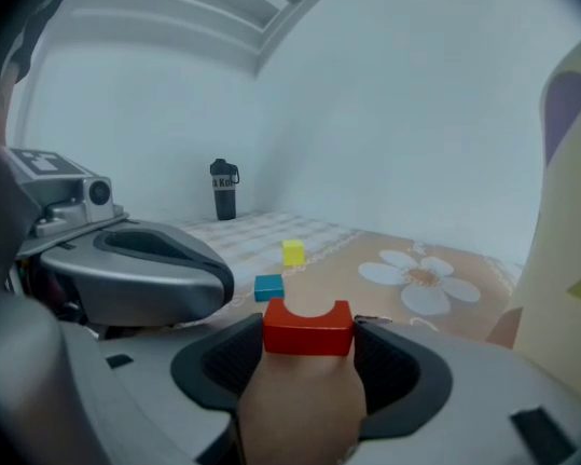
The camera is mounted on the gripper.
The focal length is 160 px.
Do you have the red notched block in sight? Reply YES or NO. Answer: YES
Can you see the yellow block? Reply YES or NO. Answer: YES
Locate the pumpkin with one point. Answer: Pumpkin not found
